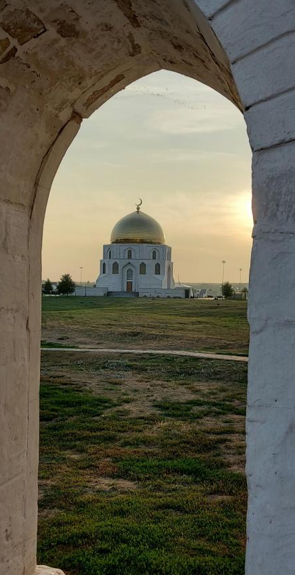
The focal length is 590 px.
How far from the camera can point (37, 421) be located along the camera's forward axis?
3406 millimetres

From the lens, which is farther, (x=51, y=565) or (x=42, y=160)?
(x=51, y=565)

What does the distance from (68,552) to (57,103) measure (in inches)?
124

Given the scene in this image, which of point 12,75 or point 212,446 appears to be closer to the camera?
point 12,75

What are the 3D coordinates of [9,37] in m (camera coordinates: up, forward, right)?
(1.02, 2.34, -0.57)

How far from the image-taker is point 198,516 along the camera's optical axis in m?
5.04

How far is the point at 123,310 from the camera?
2697 cm

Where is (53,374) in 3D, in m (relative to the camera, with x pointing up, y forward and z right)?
(-1.71, 11.60, -1.86)

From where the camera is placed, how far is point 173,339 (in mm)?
17355

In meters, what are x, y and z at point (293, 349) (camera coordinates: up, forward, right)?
(-0.17, 1.61, 0.40)

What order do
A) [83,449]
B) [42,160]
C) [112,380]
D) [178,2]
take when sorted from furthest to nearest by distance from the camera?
[112,380] → [83,449] → [42,160] → [178,2]

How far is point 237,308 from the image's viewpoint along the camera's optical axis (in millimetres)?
26179

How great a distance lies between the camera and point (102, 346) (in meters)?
16.1

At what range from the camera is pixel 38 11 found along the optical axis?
2.28 meters

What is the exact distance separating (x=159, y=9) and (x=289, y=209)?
1094 millimetres

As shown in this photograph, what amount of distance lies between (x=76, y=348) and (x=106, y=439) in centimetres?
788

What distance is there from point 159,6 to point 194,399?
27.0 ft

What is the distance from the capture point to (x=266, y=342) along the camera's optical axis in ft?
5.38

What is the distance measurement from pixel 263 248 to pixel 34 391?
207cm

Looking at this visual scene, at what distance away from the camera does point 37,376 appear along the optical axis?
337 centimetres

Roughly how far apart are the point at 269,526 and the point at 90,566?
2.83m

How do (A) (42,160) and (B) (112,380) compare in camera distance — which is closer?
(A) (42,160)

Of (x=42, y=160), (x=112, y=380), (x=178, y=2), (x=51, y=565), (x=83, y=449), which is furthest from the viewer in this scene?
(x=112, y=380)
